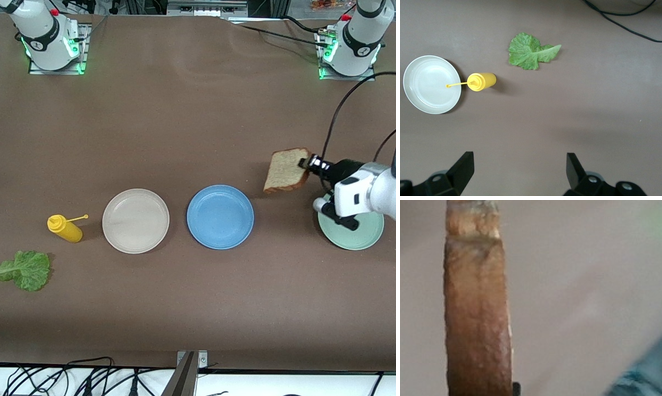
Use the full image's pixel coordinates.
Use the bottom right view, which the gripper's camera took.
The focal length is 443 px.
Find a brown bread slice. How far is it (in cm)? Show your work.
Pixel: (476, 305)
Edges: (445, 305), (507, 304)
Span in the image = √((507 - 445)² + (305 - 304)²) = 62 px
True span ≈ 1.8 cm
Depth = focal length × true span / span in the image = 443 × 1.8 / 62 = 12.9 cm
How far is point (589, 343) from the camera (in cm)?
75.1
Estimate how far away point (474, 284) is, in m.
0.125
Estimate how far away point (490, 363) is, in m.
0.122
